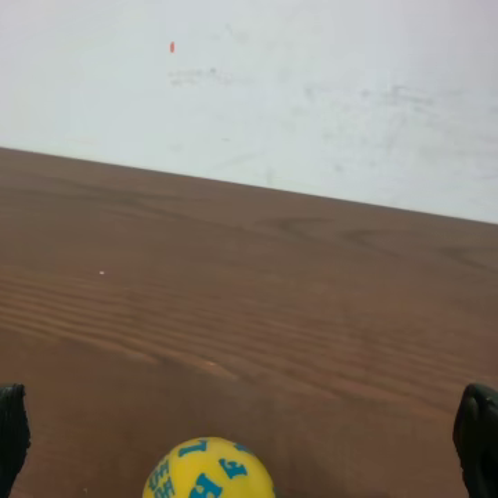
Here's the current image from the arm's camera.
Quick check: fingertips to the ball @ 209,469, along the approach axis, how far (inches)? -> 2.4 in
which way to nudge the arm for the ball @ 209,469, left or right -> left
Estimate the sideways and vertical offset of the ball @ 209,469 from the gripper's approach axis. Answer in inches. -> left: 0.4 in, down: 3.9 in
